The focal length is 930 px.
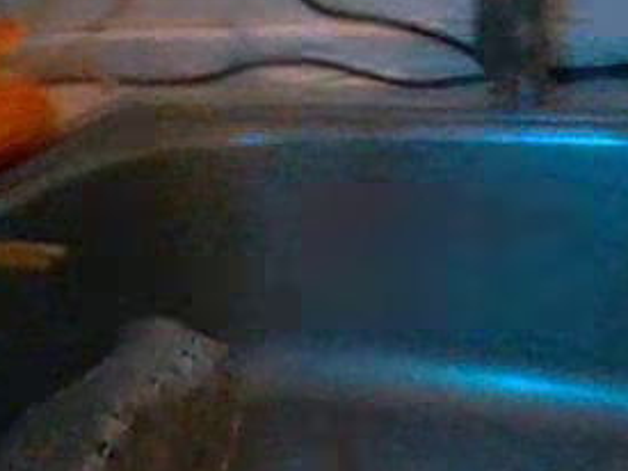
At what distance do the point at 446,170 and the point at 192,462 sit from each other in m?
0.44

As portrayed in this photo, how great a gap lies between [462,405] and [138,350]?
46.9 cm

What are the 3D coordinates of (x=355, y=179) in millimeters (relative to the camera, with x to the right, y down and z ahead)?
(25, -32, 533)

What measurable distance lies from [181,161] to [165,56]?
13.6 cm

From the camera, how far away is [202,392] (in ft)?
0.30

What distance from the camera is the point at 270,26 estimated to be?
0.63m

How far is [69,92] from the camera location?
0.65 m

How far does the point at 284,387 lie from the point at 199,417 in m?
0.49

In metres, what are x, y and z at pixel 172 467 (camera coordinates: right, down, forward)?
(-0.013, 0.021, 0.085)

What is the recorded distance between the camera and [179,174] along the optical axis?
21.72 inches

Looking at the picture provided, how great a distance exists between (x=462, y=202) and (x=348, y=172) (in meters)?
0.07

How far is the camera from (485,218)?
51.1 cm

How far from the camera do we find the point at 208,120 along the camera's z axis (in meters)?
0.57

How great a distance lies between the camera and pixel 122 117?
1.971 feet

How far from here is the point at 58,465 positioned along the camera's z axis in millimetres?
72

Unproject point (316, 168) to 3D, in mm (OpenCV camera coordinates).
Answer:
(2, -39, 539)

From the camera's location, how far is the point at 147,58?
66.4 cm

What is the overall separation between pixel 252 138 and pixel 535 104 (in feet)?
0.54
